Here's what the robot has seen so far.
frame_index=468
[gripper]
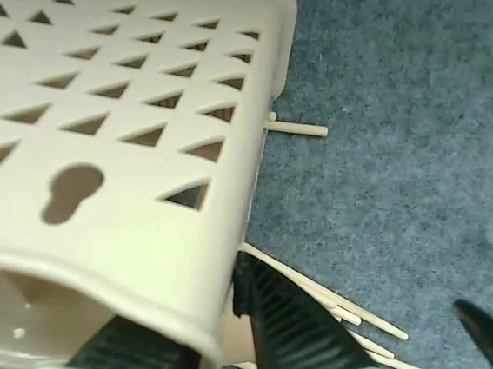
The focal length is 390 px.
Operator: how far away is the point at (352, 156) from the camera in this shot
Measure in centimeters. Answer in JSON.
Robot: {"value_cm": 23.3}
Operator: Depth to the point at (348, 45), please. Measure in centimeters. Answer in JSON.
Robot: {"value_cm": 22.4}
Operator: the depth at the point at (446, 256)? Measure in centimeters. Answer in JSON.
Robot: {"value_cm": 24.0}
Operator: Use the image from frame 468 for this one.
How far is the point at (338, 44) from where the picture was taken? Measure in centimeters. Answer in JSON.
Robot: {"value_cm": 22.4}
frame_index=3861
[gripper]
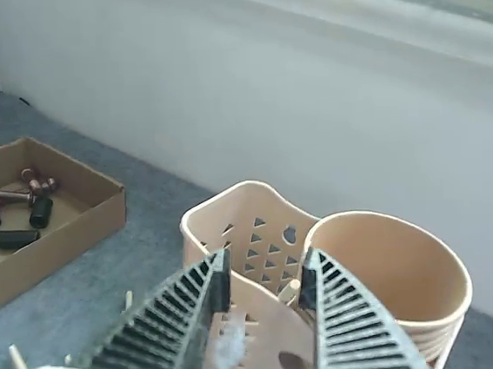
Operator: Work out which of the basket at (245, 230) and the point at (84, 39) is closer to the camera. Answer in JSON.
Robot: {"value": "basket at (245, 230)"}
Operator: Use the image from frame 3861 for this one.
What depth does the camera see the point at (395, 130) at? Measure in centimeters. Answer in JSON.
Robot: {"value_cm": 37.3}
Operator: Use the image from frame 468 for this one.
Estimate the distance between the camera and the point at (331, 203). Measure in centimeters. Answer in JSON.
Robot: {"value_cm": 23.8}
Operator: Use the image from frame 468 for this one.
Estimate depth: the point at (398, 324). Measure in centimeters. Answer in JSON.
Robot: {"value_cm": 25.0}
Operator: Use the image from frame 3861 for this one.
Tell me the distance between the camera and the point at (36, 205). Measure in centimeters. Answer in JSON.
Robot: {"value_cm": 42.0}
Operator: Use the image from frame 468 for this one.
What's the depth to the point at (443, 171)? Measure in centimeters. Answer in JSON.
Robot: {"value_cm": 23.0}
